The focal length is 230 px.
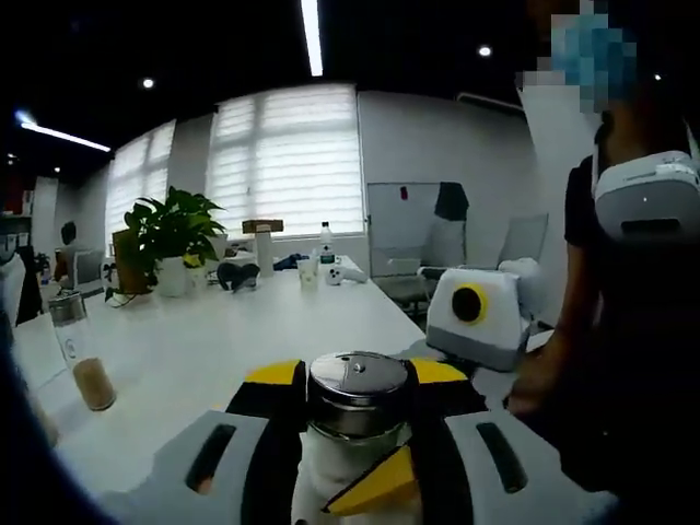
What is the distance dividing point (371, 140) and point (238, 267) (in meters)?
1.91

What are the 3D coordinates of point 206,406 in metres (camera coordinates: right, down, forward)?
(-0.149, 0.143, 0.156)

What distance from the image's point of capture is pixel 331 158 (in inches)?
83.91

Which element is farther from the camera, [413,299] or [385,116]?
[385,116]

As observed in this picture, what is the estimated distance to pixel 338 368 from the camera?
0.10 meters

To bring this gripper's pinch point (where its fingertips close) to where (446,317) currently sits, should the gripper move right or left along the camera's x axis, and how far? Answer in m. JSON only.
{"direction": "right", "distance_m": 0.069}

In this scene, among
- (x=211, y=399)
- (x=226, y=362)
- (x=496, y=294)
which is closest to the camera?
(x=496, y=294)

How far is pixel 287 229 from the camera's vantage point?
2.19m

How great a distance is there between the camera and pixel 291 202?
2159mm

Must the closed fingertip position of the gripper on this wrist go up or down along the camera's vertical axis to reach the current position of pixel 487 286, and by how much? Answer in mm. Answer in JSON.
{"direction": "up", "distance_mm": 34}

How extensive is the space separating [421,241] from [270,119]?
2030 mm

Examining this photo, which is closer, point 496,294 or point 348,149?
point 496,294

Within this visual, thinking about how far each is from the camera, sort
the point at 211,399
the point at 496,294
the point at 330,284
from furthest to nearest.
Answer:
the point at 330,284 → the point at 211,399 → the point at 496,294

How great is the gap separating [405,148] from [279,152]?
128.1 cm

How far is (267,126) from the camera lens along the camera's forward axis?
203.9cm

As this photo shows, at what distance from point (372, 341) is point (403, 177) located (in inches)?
80.93

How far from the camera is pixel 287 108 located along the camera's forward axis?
79.94 inches

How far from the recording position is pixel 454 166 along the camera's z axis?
82.71 inches

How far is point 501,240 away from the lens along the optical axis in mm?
2188

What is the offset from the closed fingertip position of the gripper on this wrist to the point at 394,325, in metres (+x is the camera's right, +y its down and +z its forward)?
(0.065, 0.059, 0.254)

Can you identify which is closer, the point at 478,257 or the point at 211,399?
the point at 211,399

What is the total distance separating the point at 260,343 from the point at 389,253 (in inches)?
67.76

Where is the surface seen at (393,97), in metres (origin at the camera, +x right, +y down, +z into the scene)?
(0.387, -1.768, 2.019)

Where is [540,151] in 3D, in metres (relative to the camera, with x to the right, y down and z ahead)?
(1.689, -1.009, 1.429)

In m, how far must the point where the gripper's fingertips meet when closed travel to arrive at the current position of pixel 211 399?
0.18

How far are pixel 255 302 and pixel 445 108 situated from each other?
8.739 feet

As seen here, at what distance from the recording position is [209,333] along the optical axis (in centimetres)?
33.3
